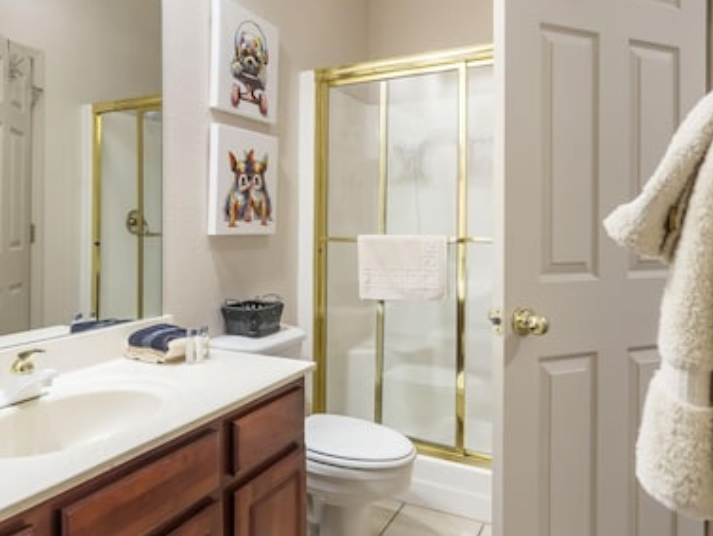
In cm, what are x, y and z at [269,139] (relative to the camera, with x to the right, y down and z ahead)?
(-38, -55, 226)

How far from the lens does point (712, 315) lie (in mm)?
425

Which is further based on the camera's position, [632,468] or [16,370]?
[632,468]

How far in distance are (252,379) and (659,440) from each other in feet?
3.58

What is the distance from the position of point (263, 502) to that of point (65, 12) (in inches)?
56.4

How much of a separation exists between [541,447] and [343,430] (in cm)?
82

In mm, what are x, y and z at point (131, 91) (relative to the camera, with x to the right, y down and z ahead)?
(-719, -561, 1639)

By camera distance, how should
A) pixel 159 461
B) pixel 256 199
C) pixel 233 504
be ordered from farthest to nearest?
pixel 256 199, pixel 233 504, pixel 159 461

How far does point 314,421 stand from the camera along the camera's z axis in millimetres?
2176

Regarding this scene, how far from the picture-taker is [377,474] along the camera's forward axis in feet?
6.05

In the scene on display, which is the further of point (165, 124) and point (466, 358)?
point (466, 358)

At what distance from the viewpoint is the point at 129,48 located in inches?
63.6

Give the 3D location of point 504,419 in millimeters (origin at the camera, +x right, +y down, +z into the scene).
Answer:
(359, 372, 1437)

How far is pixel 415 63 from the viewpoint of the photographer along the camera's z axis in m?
2.48

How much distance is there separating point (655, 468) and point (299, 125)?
233cm

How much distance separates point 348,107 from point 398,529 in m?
1.87

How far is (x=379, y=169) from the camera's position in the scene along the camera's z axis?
8.66 feet

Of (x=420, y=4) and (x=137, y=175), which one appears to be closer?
(x=137, y=175)

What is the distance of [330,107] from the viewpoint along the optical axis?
2.62 metres

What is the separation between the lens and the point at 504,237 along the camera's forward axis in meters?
1.38

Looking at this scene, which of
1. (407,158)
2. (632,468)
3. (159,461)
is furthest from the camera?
(407,158)

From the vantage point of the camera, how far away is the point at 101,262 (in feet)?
5.25

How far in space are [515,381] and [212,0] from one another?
1.64 metres
